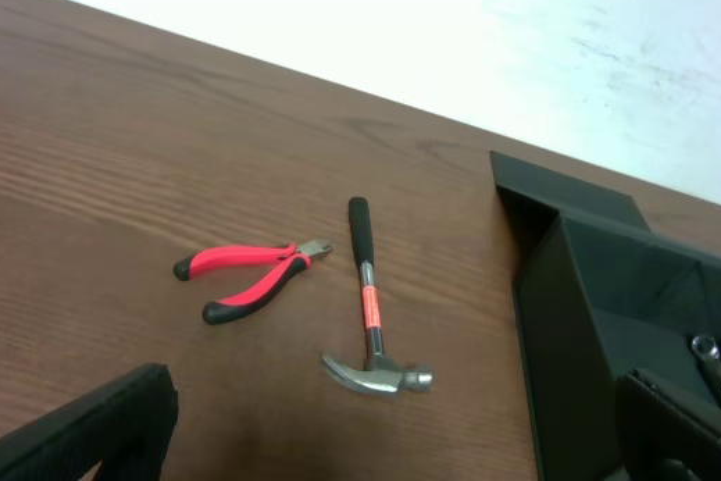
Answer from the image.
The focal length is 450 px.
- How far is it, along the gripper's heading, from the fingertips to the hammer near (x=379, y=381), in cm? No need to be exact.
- 13 cm.
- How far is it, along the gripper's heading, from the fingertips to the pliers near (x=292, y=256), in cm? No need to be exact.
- 21 cm.
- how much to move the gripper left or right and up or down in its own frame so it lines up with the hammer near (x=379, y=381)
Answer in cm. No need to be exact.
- 1 cm to the left and 12 cm down.
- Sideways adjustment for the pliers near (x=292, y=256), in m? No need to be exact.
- 0.07 m to the left.
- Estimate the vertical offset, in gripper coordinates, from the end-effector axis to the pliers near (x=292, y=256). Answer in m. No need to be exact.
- 0.08 m down.
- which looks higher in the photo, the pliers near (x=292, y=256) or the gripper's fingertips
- The pliers near (x=292, y=256).
